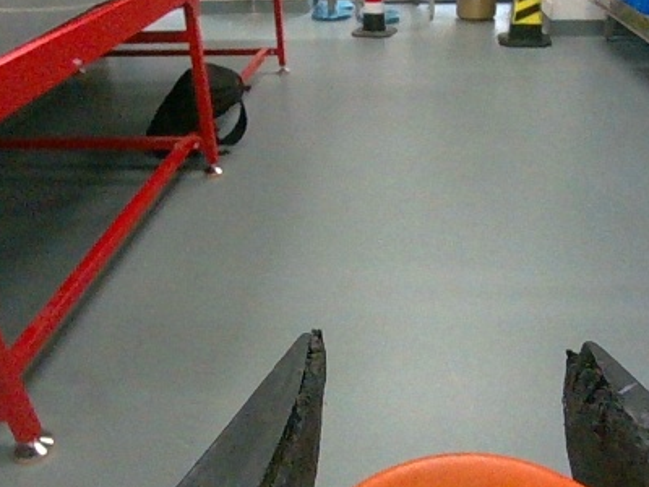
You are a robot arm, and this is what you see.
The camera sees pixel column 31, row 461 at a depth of 144 cm.
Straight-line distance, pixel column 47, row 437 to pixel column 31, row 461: 5 cm.
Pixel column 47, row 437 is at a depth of 146 cm.
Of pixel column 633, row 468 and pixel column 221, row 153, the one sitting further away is pixel column 221, row 153.
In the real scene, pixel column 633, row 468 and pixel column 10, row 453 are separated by 161 cm, point to point.
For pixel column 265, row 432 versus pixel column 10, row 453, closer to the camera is pixel column 265, row 432.
